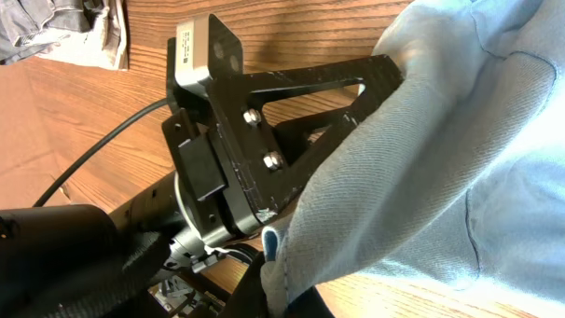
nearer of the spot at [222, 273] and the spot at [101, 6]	spot at [101, 6]
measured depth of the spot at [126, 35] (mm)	390
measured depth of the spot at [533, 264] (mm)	201
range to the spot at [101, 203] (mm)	659
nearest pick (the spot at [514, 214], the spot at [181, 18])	spot at [514, 214]
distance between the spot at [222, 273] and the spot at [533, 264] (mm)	395
